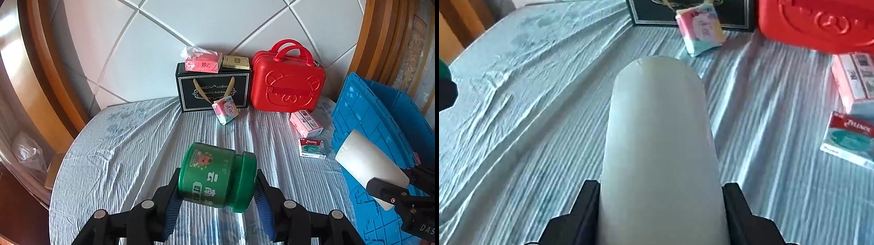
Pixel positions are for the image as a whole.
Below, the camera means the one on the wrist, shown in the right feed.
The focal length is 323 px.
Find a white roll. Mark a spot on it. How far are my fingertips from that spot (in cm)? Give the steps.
Where the fingertips would meet: at (665, 195), depth ≈ 12.9 cm
White roll: at (661, 167), depth ≈ 10.1 cm
Ahead = object depth - fingertip depth = 10.1 - 12.9 = -2.8 cm
Right of the fingertips ≈ -0.1 cm
Down from the fingertips ≈ -1.7 cm
Distance = √(ahead² + right² + down²) = √((-2.8)² + (-0.1)² + (-1.7)²) = 3.3 cm
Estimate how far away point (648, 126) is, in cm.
11.6
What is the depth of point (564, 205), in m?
0.490
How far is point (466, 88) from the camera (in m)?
0.738
